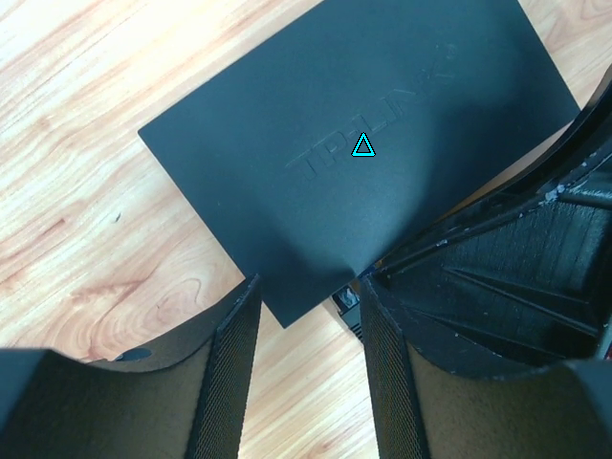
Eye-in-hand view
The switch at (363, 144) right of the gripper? yes
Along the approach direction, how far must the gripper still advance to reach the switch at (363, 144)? approximately 44 mm
